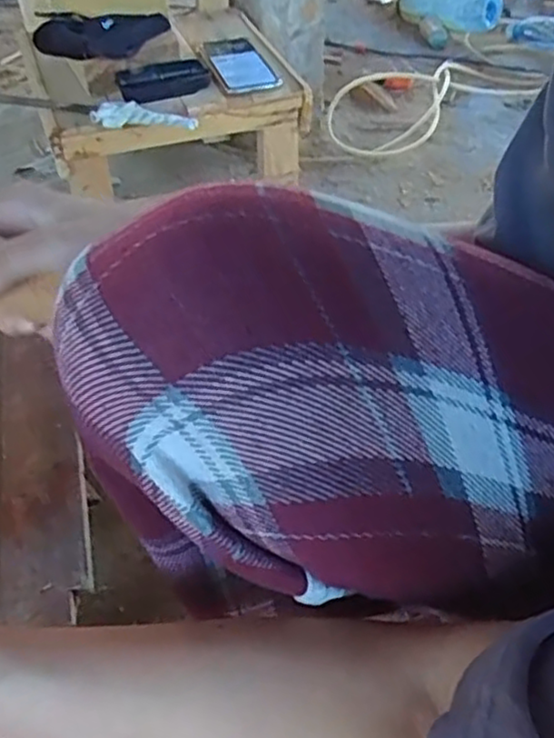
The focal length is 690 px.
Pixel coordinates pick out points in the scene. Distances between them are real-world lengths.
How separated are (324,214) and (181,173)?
99.3cm

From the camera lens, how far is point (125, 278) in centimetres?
21.6

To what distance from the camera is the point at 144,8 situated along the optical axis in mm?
886

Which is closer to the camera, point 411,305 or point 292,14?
point 411,305

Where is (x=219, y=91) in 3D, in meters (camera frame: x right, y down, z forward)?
(-0.071, -0.340, 0.838)

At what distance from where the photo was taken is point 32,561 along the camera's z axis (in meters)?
0.456

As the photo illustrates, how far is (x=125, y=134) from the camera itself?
80.8cm

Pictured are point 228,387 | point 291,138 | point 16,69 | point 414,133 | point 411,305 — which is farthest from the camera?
point 16,69

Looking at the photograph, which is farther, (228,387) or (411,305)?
(411,305)

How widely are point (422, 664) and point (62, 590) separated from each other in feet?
0.936

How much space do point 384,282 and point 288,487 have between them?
0.076m

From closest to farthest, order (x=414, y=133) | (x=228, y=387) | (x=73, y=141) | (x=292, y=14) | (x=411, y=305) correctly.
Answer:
(x=228, y=387) < (x=411, y=305) < (x=73, y=141) < (x=292, y=14) < (x=414, y=133)

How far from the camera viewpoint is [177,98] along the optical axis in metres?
0.830

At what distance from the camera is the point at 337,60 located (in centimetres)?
151.2

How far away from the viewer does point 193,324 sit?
20.5 centimetres

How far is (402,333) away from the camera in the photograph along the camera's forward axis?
0.743 feet

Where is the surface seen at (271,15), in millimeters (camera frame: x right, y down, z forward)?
(-9, -541, 1047)

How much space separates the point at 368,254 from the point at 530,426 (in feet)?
0.297

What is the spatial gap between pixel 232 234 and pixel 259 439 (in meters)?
0.065

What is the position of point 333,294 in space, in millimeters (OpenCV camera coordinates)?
(18, -24, 218)

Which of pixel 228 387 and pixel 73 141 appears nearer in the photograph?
pixel 228 387

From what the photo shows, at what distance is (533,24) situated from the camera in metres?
1.565

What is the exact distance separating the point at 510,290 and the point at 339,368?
0.104 m
